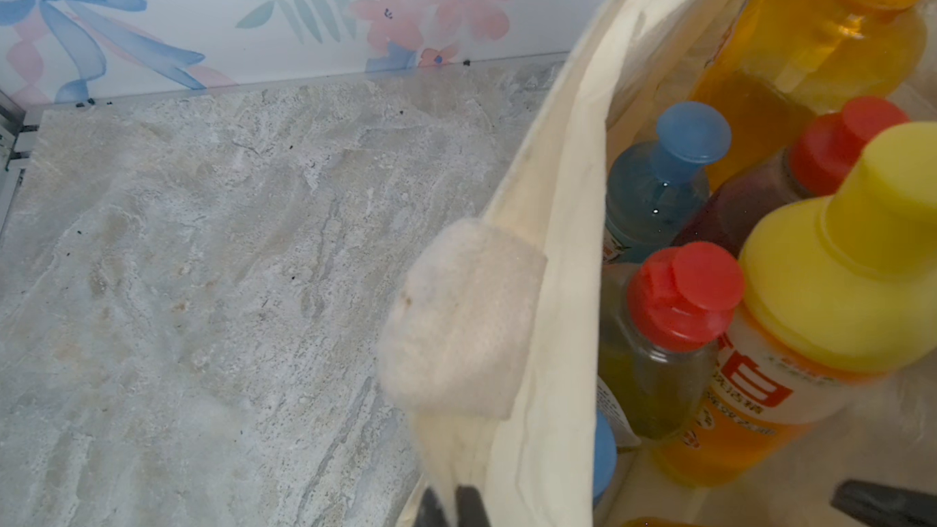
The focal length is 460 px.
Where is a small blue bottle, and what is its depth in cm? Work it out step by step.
Pixel: (655, 179)
Edges: (622, 153), (693, 215)
Size in the image = sqrt((693 - 622)^2 + (215 - 153)^2) = 94 px
True size: about 4.4 cm
Distance = focal length * true size / size in the image = 460 * 4.4 / 94 = 21.5 cm
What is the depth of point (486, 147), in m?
0.401
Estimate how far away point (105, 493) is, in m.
0.296
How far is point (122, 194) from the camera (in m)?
0.387
